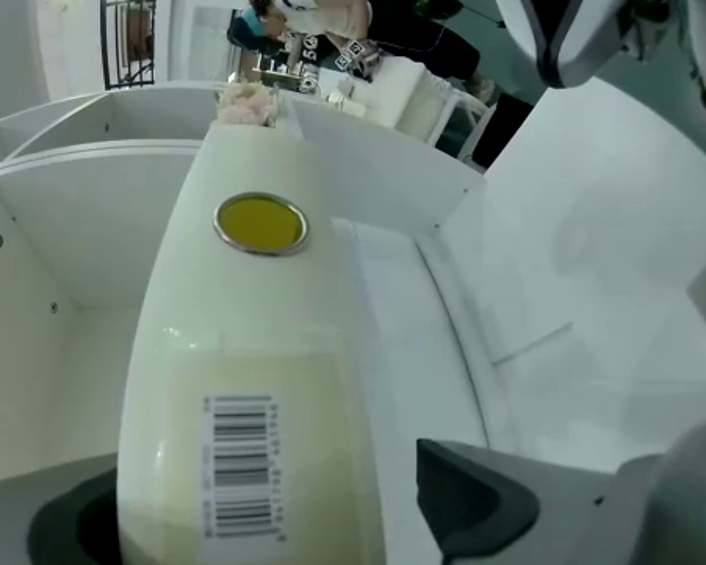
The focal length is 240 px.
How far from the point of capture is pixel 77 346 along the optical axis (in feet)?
0.586

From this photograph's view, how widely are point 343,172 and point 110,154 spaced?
0.447m

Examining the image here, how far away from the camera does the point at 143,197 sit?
0.157 meters

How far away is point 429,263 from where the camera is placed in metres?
0.655

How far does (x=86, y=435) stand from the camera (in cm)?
12.7

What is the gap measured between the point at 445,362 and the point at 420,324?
3.70 inches

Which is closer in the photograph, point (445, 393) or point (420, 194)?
point (445, 393)

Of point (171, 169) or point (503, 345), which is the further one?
point (503, 345)

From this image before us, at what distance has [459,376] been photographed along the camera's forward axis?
47.1cm

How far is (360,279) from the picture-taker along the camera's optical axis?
0.501 meters

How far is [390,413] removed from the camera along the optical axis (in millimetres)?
337

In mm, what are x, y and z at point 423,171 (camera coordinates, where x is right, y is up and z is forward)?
(170, 261, 556)

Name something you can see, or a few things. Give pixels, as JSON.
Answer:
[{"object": "cream flat case", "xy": [249, 318]}]

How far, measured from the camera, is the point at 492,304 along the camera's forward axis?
0.547m

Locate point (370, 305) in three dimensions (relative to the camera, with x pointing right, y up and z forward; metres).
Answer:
(0.034, -0.045, 0.465)

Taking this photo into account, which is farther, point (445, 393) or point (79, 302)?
point (445, 393)

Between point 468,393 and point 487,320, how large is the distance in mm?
183

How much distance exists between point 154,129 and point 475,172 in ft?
2.294
